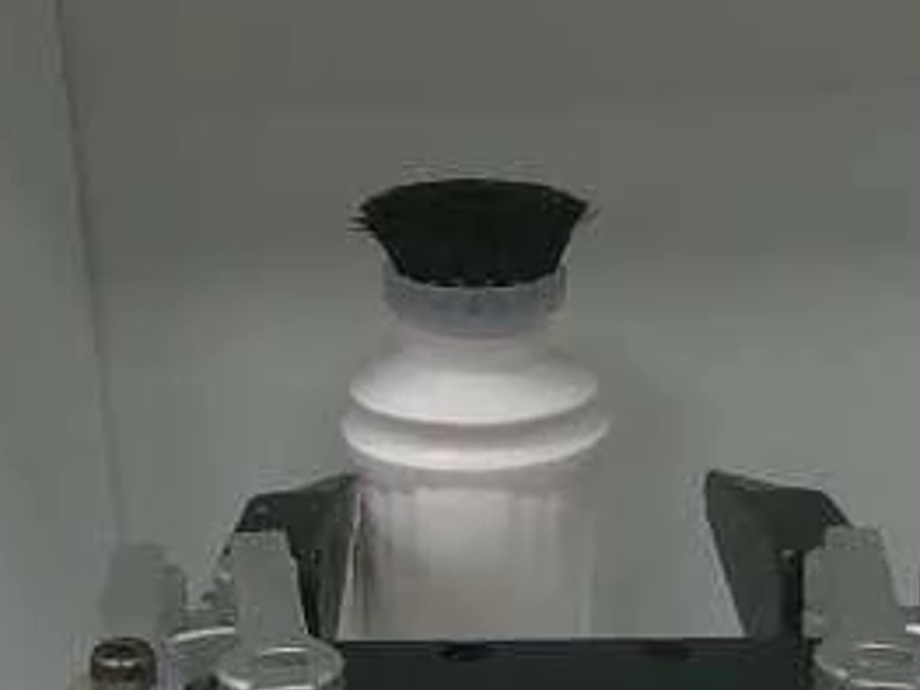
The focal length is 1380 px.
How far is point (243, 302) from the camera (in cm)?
25.5
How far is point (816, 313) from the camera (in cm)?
24.5
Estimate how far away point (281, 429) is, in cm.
25.8
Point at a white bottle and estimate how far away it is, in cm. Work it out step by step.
Location: (470, 429)
Edges: (344, 416), (606, 416)
Apparent span = 606 − 344 = 262 px
Actual span ≈ 3.8 cm
Depth = focal length × actual span ÷ apparent span = 1380 × 3.8 ÷ 262 = 20.0 cm
